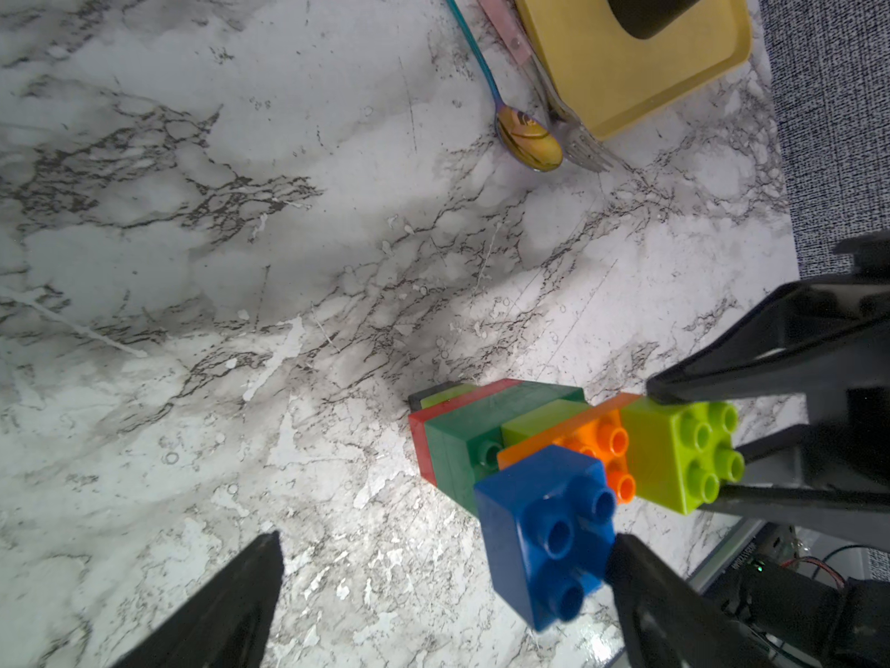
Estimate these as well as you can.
How far ahead, along the approach direction, is the spoon near (528,139) from the gripper fingers?
approx. 0.215 m
How far ahead, along the approach direction, is the fork near (587,153) from the gripper fingers?
approx. 0.252 m
Seen from my wrist camera, is the spoon near (528,139) above or below my line, and how far?
up: 0.088 m
to point at the blue brick near (545,526) how must the gripper move in left right and up down
right: 0.023 m, then up: 0.018 m
To line the hand up with the fork near (587,153), how far left or right, and how far up or down?
right: 0.113 m, then up: 0.078 m
How far off is the blue brick near (545,526) from whoever took this picture?
approx. 0.081 m
